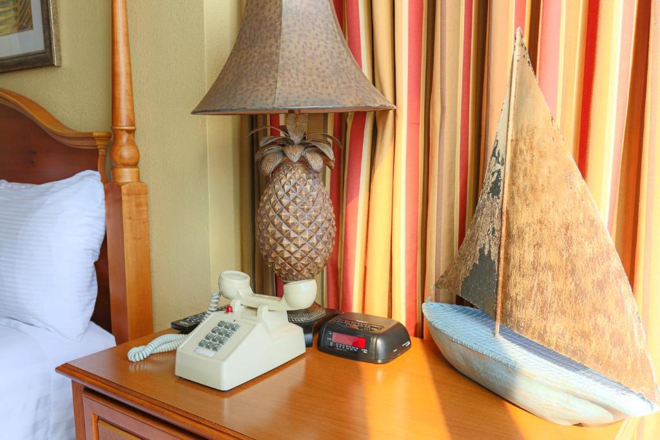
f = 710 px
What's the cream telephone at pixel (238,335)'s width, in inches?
7.3 inches

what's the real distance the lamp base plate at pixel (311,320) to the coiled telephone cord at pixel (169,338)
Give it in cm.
27.6 centimetres

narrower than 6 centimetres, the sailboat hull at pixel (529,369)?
No

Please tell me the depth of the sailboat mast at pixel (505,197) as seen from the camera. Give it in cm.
113.0 centimetres

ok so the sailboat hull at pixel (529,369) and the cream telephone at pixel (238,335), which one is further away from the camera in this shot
The cream telephone

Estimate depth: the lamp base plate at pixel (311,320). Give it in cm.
138.9 centimetres

